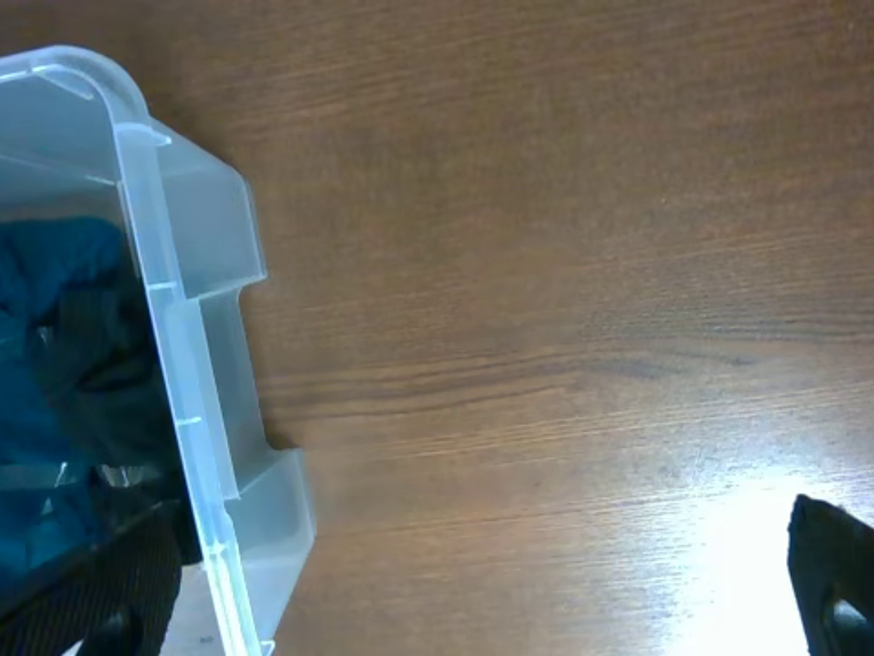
Distance from the claw tips to the container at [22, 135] is estimated at 275mm.
